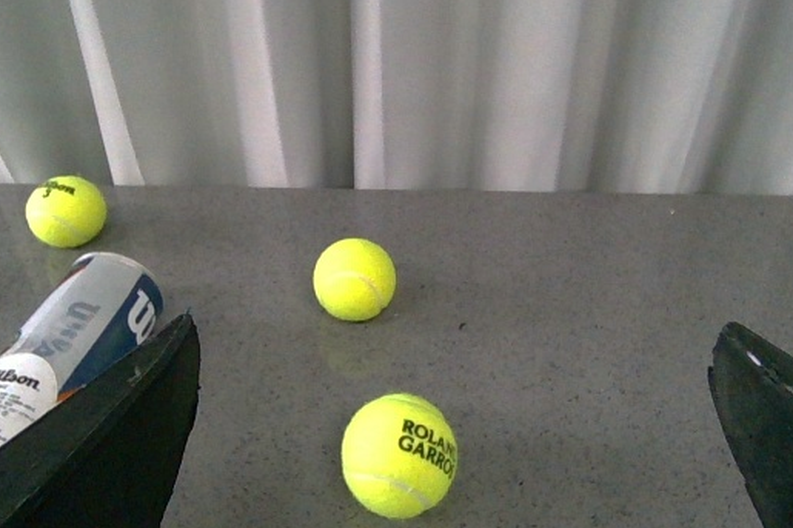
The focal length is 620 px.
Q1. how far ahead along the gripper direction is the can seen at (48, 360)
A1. approximately 20.0cm

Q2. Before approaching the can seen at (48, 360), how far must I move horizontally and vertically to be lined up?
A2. left: 22.4cm and down: 20.7cm

